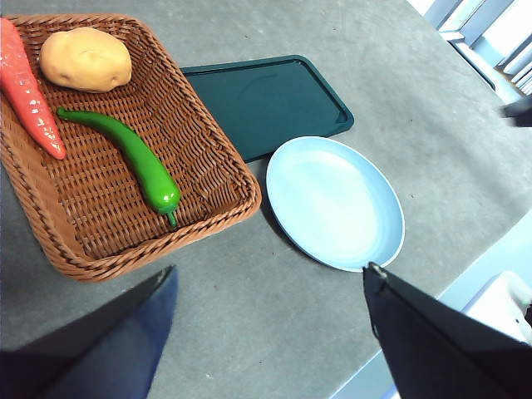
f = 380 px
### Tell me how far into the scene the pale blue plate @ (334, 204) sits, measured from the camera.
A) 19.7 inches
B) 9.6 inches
A) 19.7 inches

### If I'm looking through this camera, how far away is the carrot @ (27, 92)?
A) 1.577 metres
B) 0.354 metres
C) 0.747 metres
B) 0.354 metres

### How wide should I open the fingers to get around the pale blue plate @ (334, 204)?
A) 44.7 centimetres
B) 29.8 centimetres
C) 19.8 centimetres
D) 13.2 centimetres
C) 19.8 centimetres

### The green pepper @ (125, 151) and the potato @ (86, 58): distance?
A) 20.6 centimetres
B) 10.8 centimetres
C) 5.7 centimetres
B) 10.8 centimetres

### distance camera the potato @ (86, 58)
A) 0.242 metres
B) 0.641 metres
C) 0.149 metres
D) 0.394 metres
D) 0.394 metres

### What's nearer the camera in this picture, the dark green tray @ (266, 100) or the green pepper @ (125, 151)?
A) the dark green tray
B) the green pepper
B) the green pepper

